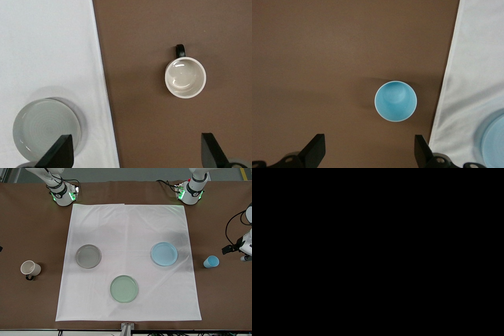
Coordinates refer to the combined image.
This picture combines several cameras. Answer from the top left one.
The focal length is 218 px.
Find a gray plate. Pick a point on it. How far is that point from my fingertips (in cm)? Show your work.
Where the fingertips would meet: pixel (137, 137), depth ≈ 16.4 cm
Gray plate: pixel (46, 129), depth ≈ 59.5 cm
Forward = object depth − fingertip depth = 59.5 − 16.4 = 43.1 cm
Right of the fingertips ≈ -27.9 cm
Down from the fingertips ≈ 13.7 cm
Total distance = √(forward² + right² + down²) = √(43.1² + (-27.9)² + 13.7²) = 53.1 cm
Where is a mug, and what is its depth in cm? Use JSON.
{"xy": [185, 77], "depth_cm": 58.3}
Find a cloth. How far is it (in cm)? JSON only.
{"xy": [32, 34], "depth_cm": 58.7}
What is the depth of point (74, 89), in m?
0.591
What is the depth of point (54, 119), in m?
0.593
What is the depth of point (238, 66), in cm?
58.1
